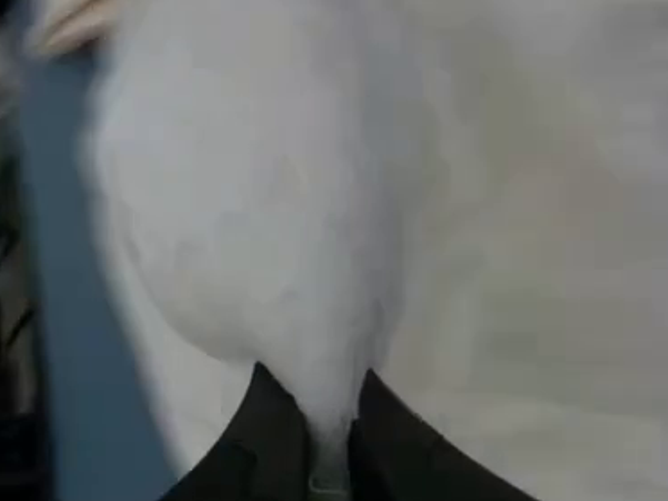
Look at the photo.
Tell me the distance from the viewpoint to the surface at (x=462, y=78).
0.238 m
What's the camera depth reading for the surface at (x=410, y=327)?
0.236 m
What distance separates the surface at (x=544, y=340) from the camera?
0.210 m
